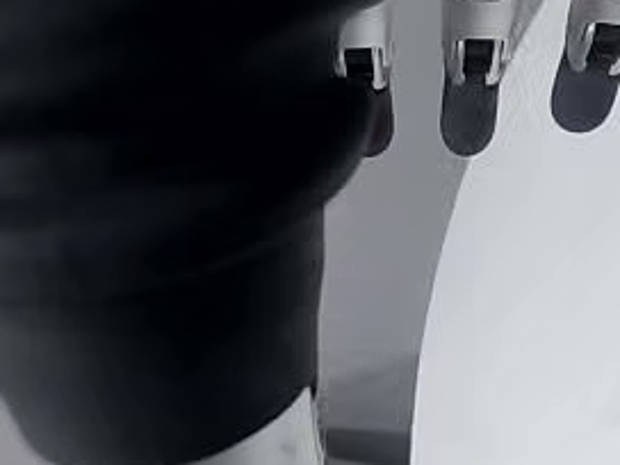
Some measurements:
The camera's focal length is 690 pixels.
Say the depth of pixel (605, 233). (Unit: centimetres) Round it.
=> Estimated at 33 cm.
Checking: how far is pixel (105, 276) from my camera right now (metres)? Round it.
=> Close to 0.05 m.
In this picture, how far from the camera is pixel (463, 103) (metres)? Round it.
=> I'd say 0.17 m.
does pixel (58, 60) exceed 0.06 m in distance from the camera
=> no
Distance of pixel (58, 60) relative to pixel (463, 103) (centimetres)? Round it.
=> 14 cm or so.
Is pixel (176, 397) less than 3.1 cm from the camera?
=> no
